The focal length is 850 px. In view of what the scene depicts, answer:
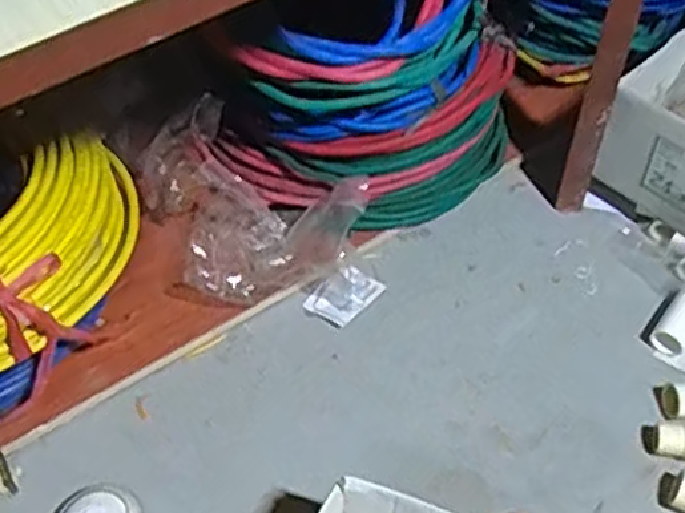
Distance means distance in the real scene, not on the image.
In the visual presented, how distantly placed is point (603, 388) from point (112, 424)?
1.450 ft

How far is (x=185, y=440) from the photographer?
0.757 metres

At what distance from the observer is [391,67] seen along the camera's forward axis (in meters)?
0.720

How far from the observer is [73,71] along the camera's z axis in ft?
1.464

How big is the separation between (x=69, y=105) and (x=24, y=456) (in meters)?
0.318

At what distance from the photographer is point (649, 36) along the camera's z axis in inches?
35.75

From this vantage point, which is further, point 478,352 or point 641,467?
point 478,352

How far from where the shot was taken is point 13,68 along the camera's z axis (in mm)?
424

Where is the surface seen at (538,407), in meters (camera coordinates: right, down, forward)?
(0.174, 0.134, 0.753)

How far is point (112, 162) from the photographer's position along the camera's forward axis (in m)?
0.771

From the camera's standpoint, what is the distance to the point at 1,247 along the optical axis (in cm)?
64.0

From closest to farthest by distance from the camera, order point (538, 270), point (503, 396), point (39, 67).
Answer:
point (39, 67)
point (503, 396)
point (538, 270)

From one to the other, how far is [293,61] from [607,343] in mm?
383

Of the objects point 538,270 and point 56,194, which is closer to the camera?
point 56,194

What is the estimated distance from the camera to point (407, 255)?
858mm

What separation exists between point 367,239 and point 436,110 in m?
0.153

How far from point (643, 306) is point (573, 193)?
13.2cm

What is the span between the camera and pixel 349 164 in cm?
81.2

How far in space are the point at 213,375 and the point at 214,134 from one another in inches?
9.30

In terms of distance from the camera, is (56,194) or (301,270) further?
(301,270)

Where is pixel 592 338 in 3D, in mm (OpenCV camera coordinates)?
(233, 76, 790)

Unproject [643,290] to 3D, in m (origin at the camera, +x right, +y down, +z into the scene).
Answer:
(0.287, 0.032, 0.812)

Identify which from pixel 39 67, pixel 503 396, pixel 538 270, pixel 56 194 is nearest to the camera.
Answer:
pixel 39 67
